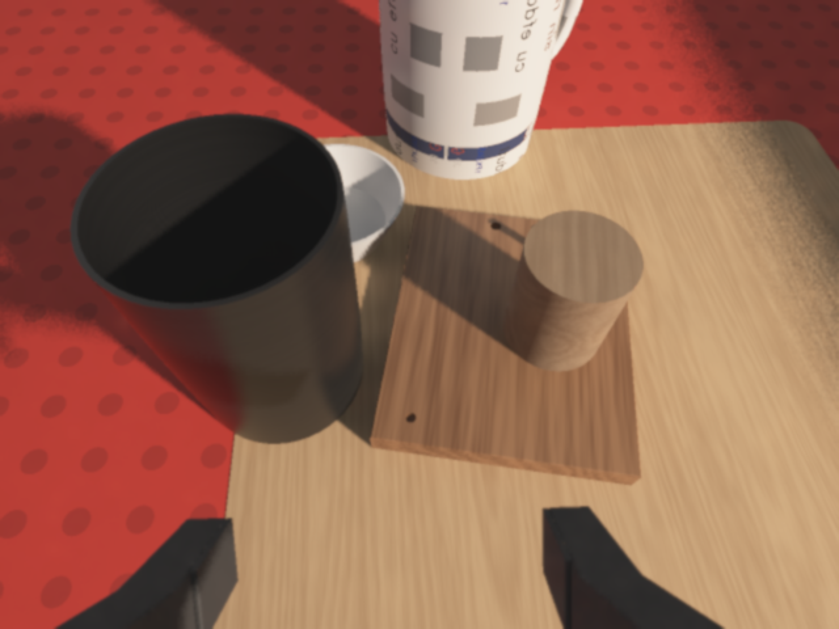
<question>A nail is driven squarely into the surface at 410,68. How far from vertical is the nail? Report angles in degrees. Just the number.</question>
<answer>89</answer>
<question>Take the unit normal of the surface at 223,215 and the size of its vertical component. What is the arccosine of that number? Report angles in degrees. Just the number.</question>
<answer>89</answer>
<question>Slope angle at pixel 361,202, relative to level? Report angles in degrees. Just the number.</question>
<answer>0</answer>
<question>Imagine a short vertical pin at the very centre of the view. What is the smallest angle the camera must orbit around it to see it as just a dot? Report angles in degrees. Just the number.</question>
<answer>32</answer>
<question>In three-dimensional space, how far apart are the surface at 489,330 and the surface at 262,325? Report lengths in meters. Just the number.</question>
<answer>0.125</answer>
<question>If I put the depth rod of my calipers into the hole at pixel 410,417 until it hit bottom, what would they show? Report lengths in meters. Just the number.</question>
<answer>0.003</answer>
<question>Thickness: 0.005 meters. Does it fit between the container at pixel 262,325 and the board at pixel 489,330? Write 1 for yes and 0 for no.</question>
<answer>1</answer>
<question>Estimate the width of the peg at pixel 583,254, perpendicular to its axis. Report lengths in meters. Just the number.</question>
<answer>0.045</answer>
